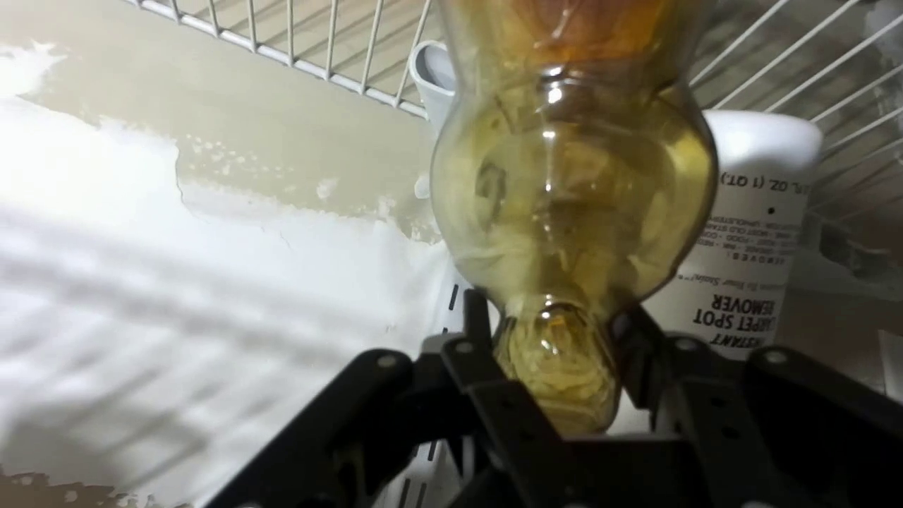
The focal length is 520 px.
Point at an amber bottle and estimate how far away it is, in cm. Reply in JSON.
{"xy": [571, 175], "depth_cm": 13.2}
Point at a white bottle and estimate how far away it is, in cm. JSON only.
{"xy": [747, 226], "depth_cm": 25.8}
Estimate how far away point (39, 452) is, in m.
0.280
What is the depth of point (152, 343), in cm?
31.2
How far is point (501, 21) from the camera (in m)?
0.136
